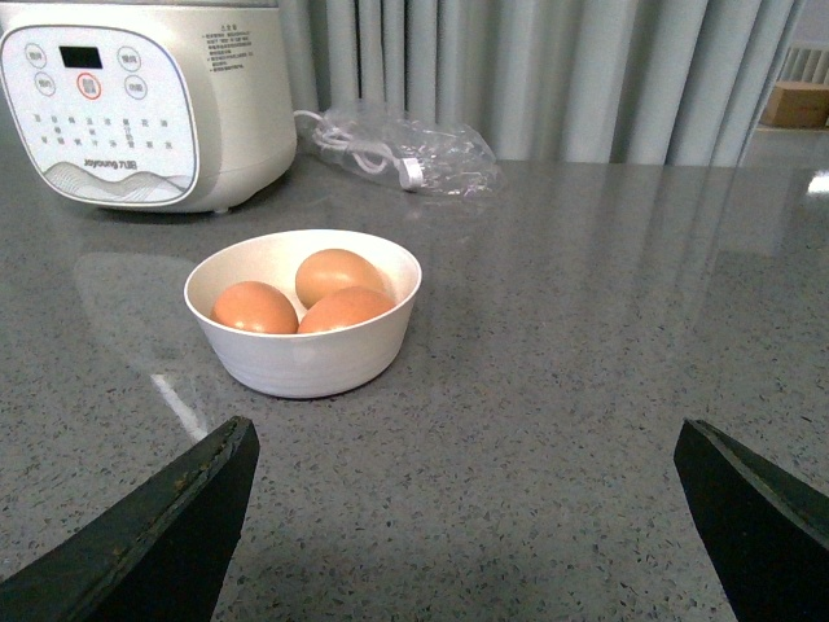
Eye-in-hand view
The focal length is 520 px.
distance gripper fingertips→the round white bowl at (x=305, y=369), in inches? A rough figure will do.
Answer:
6
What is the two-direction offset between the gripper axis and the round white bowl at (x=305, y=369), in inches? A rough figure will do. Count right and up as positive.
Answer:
[-2, -3]
